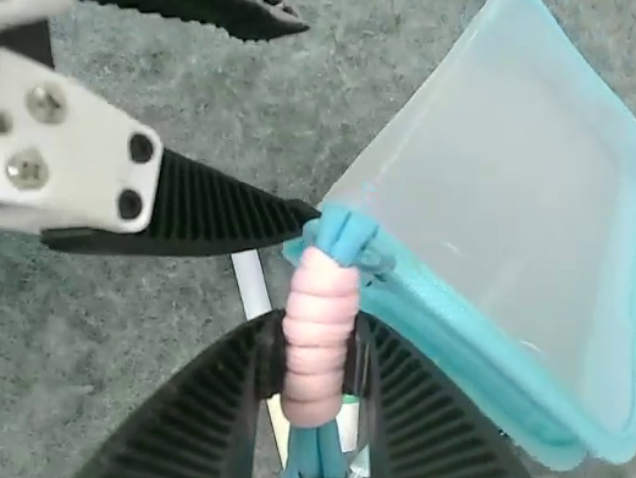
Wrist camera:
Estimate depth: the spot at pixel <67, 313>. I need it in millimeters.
258

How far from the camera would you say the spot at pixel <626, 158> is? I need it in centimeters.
30.1

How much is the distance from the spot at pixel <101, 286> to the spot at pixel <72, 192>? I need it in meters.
0.177

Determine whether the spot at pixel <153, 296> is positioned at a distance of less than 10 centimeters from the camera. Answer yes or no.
No.

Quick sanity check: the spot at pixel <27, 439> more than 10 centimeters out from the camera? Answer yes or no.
Yes.

